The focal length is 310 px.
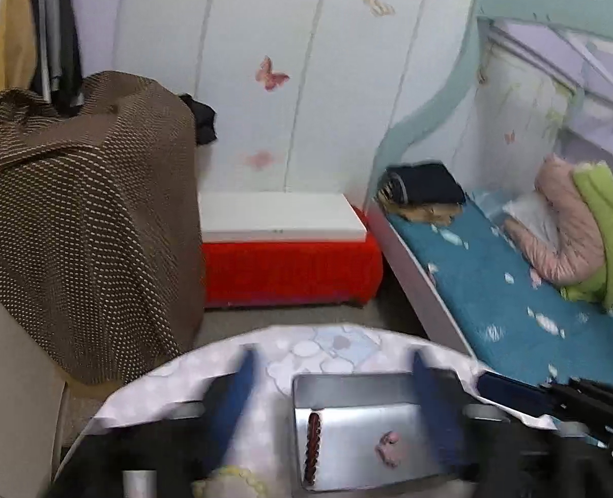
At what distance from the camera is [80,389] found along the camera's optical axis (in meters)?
0.765

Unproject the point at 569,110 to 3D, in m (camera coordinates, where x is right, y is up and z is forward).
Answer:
(1.496, 0.862, 1.198)

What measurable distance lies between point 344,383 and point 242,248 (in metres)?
0.853

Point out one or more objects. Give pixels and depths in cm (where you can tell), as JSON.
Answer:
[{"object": "grey metal tray", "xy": [357, 384], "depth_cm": 23.4}, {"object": "round patterned table", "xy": [332, 346], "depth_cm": 32.7}, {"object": "pink charm", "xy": [389, 448], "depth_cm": 22.8}, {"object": "red bench", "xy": [287, 270], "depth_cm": 112.9}, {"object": "bed", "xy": [510, 300], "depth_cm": 85.7}, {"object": "dark red bead bracelet", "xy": [313, 448]}]

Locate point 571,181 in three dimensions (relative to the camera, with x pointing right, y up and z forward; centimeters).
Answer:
(105.3, 30.0, 90.4)

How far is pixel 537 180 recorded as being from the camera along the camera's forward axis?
1.127 m

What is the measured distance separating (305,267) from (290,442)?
91.0 centimetres

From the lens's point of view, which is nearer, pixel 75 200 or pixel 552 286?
pixel 75 200

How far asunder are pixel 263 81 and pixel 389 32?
20.66 inches

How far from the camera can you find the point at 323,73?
3.458ft

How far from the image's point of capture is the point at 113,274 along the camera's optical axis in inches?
19.22

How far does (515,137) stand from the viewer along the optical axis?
130.0 cm

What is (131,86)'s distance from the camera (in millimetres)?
693

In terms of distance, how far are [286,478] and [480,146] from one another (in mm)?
1583

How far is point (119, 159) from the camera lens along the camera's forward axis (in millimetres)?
446

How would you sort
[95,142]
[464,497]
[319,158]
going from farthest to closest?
[319,158] > [95,142] > [464,497]

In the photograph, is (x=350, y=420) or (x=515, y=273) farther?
(x=515, y=273)

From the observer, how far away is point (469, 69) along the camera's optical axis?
3.483 feet
